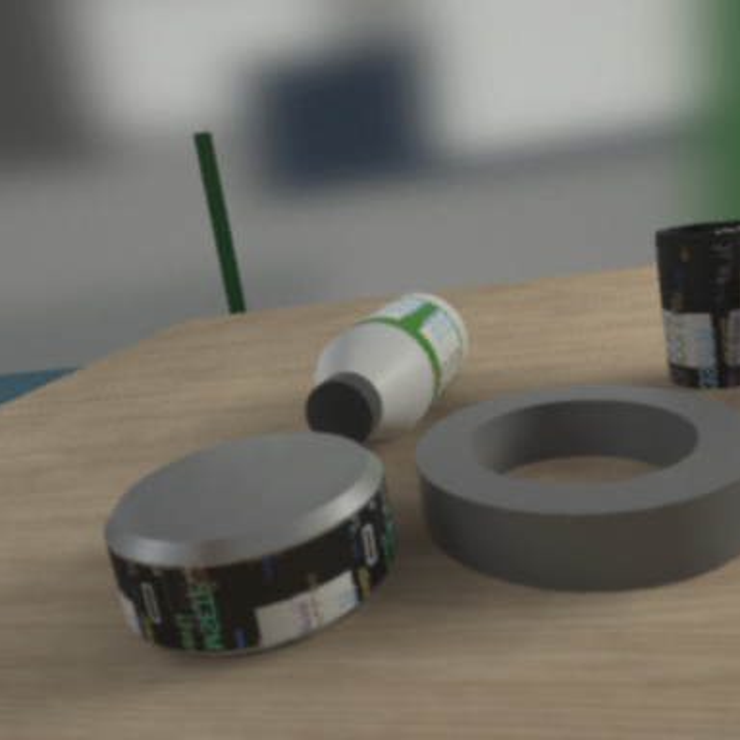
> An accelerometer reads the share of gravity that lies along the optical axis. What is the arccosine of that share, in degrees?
76
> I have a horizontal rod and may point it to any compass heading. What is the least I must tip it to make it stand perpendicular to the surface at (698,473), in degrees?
90
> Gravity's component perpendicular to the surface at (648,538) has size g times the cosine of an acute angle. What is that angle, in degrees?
90
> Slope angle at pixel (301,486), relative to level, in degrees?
0
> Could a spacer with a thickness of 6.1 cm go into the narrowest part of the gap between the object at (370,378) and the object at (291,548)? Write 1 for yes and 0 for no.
0
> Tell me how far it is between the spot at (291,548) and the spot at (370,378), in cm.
12.4
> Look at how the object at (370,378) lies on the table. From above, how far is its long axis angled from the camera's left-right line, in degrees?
70
